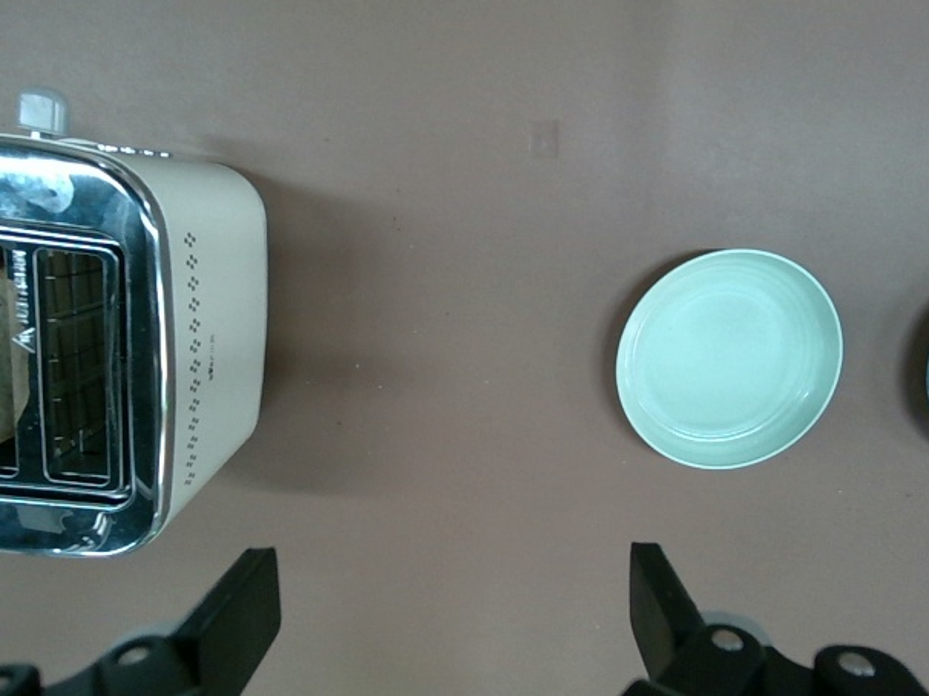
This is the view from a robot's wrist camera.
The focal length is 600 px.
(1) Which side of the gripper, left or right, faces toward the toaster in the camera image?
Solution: left
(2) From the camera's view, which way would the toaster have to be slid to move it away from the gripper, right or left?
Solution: left
